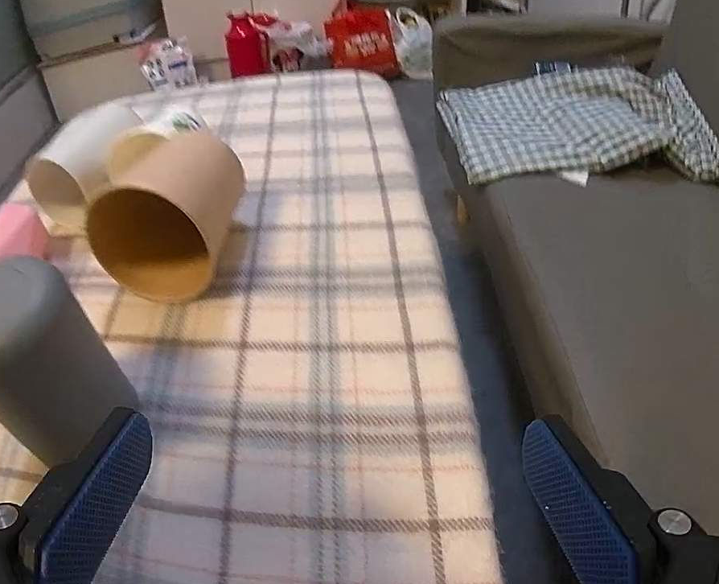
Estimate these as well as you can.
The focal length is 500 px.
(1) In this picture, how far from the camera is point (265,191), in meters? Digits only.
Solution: 0.384
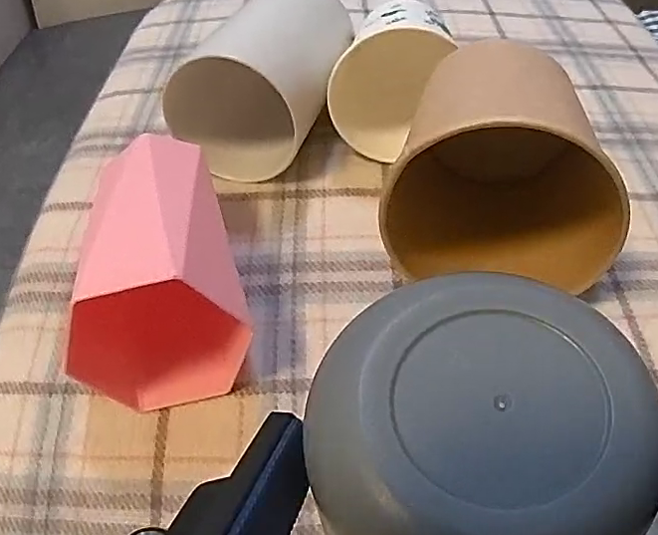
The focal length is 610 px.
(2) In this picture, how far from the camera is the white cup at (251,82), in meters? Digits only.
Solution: 0.281
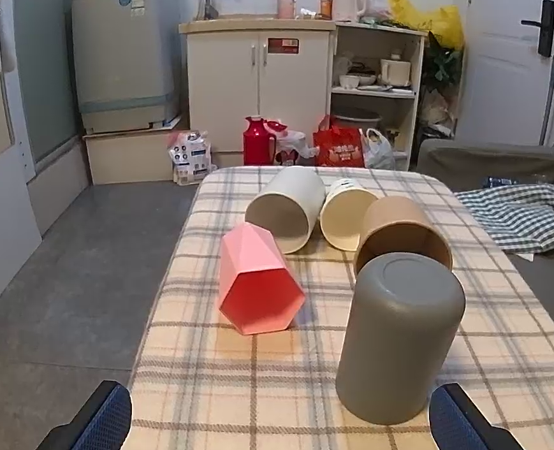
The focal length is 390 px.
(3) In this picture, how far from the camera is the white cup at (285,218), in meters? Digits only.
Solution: 0.425
